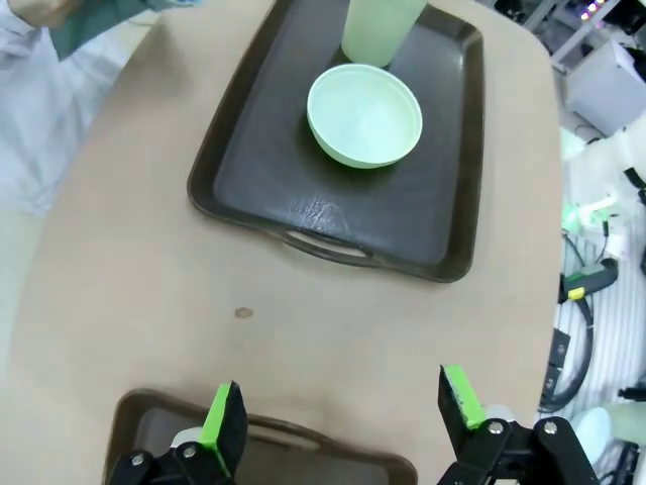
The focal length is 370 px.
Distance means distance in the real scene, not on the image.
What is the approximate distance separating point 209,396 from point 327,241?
186 mm

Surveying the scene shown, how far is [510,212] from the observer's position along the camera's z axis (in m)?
0.44

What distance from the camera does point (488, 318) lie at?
1.331ft

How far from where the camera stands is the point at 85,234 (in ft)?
1.00

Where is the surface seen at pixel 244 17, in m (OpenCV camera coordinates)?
(-0.092, -0.296, 0.396)

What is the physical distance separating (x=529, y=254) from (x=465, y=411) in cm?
42.2

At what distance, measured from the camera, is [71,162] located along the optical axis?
0.31m

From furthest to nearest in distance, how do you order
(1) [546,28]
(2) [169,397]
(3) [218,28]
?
(1) [546,28], (3) [218,28], (2) [169,397]

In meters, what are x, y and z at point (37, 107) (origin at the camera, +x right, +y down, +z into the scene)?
(-0.316, -0.161, 0.305)

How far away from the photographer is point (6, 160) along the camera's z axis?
0.939ft

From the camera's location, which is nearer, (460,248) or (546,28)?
(460,248)

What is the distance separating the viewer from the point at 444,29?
46.9 cm

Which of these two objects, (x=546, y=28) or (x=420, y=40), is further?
(x=546, y=28)

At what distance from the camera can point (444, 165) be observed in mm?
420

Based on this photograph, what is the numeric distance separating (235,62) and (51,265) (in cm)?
29.7

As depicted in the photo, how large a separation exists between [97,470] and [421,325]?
1.199ft

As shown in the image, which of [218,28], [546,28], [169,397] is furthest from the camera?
[546,28]

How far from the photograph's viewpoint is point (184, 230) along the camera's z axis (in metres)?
0.33

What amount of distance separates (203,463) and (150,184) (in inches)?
11.84

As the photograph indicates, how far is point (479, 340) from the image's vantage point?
39.7 centimetres

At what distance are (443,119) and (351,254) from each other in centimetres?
22.6

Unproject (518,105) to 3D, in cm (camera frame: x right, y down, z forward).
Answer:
(31.6, -22.7, 48.5)

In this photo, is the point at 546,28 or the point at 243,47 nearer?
the point at 243,47
